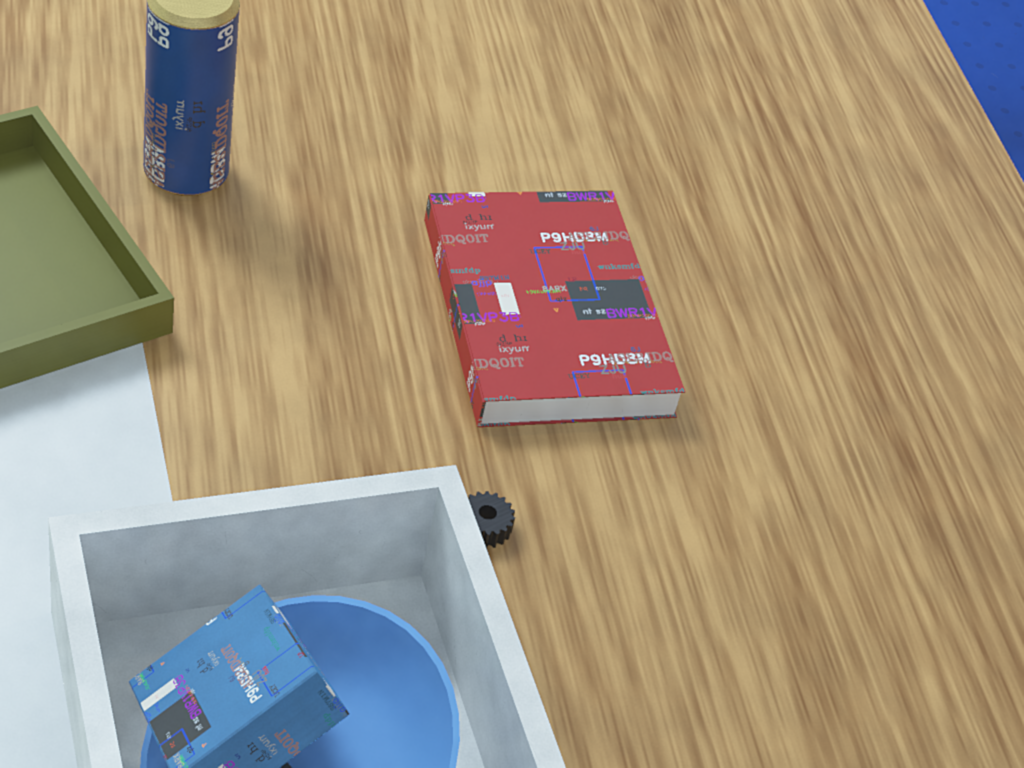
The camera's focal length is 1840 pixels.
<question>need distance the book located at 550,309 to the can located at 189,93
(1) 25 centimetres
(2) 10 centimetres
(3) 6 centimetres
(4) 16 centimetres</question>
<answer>1</answer>
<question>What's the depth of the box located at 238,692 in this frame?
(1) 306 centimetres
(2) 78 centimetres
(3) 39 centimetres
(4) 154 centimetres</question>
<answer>2</answer>
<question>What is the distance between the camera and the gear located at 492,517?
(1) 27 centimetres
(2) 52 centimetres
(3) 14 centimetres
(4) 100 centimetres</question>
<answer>4</answer>
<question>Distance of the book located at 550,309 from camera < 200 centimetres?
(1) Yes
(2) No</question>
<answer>1</answer>
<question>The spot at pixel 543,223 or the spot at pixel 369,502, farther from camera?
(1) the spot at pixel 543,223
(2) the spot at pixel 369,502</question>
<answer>1</answer>
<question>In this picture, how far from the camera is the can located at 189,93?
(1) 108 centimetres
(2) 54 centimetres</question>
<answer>1</answer>
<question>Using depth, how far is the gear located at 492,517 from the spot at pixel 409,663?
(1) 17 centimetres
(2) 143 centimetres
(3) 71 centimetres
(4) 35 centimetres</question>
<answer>1</answer>
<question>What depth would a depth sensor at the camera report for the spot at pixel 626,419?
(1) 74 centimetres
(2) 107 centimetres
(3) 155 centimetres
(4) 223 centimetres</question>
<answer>2</answer>
